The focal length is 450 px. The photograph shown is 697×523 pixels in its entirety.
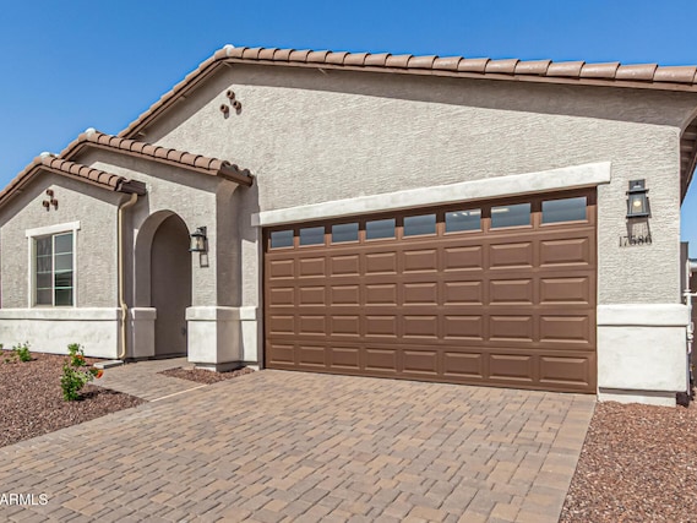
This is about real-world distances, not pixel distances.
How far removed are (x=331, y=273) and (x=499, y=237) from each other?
3.09 m

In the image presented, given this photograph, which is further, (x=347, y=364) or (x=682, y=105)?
(x=347, y=364)

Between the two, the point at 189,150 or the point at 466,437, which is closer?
the point at 466,437

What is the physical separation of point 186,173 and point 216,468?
653 cm

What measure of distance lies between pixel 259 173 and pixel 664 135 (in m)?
6.80

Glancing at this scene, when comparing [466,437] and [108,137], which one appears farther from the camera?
[108,137]

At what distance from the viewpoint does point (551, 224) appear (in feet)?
21.5

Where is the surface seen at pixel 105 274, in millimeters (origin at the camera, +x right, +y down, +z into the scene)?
(-5328, 296, 9958)

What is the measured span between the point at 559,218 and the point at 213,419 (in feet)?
18.1

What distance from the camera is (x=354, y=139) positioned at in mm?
8140

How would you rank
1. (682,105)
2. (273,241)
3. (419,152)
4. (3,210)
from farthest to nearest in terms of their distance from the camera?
1. (3,210)
2. (273,241)
3. (419,152)
4. (682,105)

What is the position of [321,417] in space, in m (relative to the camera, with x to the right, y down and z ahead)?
(-0.34, 1.99, 5.77)

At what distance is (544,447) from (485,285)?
2.88 metres

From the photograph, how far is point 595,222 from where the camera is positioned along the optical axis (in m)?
6.25

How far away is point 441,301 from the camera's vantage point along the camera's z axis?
7329 mm

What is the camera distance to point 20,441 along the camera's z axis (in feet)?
17.0

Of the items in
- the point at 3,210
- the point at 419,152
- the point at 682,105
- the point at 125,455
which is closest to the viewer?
the point at 125,455

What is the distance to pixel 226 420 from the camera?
5.73 metres

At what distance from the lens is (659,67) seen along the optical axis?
570 cm

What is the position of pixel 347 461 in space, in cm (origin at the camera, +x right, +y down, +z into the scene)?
(-1, 193, 436)

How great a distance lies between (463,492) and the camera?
12.0ft

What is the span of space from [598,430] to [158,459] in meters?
4.70

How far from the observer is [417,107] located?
7.60m
